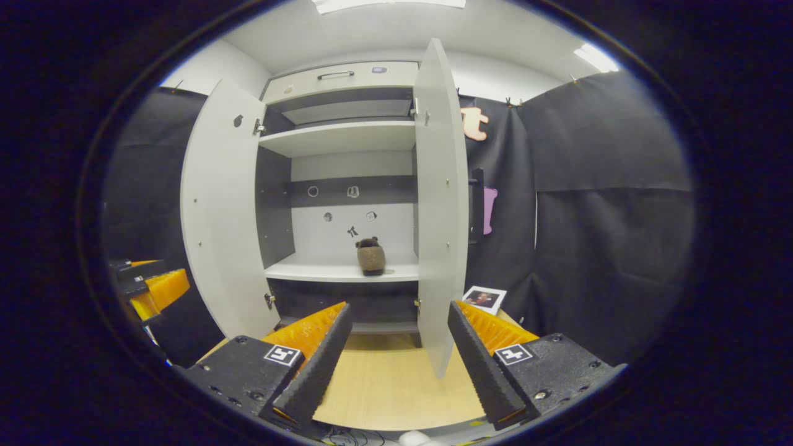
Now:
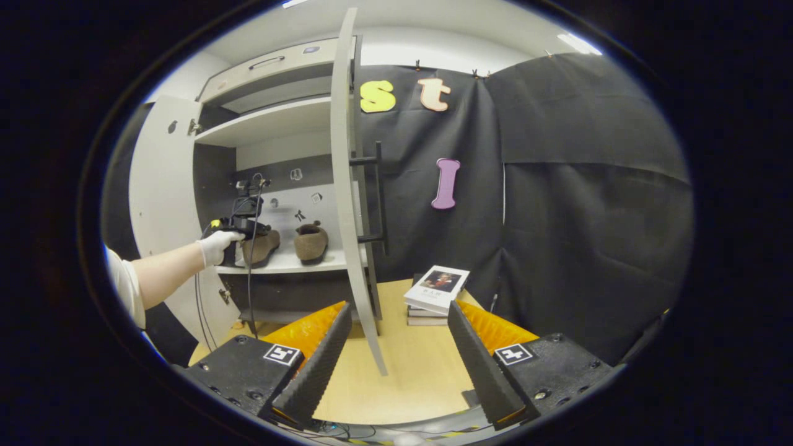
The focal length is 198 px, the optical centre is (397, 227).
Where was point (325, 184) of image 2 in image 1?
[383, 204]
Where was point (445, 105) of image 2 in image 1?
[484, 135]
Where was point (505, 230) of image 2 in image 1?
[536, 255]
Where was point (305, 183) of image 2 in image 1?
[361, 201]
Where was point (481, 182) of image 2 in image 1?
[516, 209]
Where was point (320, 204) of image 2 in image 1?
[374, 222]
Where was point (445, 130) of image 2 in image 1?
[485, 159]
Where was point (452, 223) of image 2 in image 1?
[489, 248]
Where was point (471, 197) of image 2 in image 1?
[506, 224]
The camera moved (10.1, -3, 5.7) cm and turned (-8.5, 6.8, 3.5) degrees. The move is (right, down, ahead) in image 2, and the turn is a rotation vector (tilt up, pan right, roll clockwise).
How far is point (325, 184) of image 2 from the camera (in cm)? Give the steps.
Same point in image 1: (383, 204)
Lens distortion: too large to triangulate
Estimated depth ~ 67.2 cm
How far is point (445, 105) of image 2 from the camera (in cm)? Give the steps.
Same point in image 1: (484, 135)
Lens distortion: too large to triangulate
Estimated depth ~ 89.7 cm
